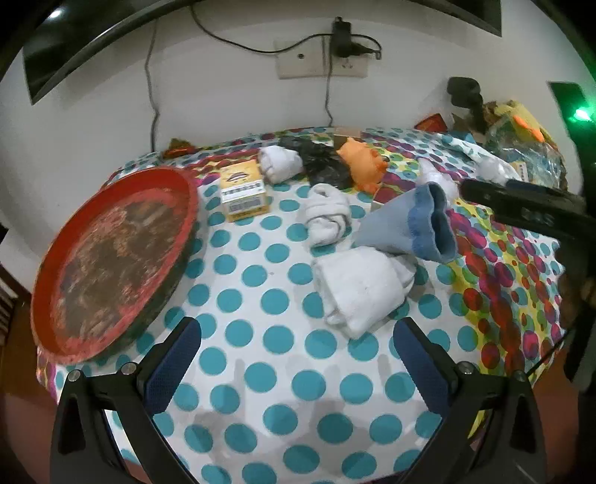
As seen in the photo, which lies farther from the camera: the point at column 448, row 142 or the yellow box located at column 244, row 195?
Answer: the point at column 448, row 142
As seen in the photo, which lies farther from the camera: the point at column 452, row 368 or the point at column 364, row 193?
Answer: the point at column 364, row 193
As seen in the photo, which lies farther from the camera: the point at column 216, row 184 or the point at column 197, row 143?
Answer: the point at column 197, row 143
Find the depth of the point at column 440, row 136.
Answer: 35.0cm
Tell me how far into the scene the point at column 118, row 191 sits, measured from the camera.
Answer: 31.4cm
